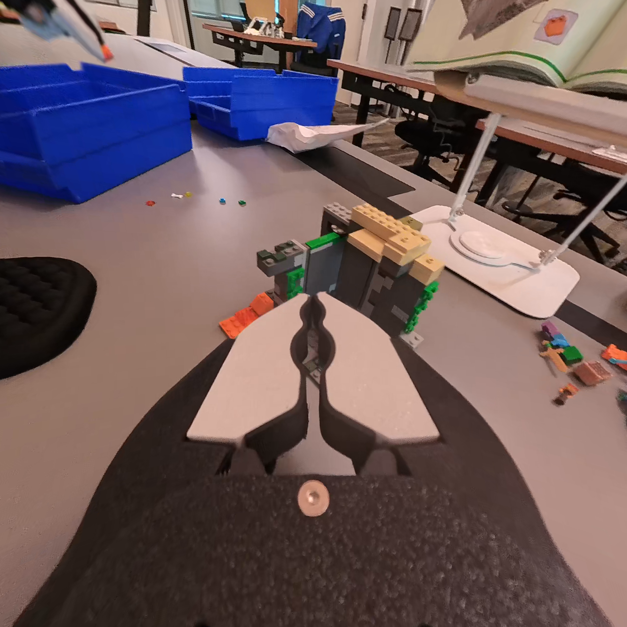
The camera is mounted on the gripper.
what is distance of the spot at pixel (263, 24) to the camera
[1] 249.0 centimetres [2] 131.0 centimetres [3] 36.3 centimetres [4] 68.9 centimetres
1
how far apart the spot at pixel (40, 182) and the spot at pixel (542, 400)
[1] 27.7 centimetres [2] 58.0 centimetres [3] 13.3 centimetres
2
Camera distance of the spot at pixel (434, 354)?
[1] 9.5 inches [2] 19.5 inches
1
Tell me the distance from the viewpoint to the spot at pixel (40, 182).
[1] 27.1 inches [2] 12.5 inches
2
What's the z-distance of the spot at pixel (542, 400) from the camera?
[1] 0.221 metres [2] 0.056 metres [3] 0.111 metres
1
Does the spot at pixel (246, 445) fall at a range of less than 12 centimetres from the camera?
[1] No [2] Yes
2
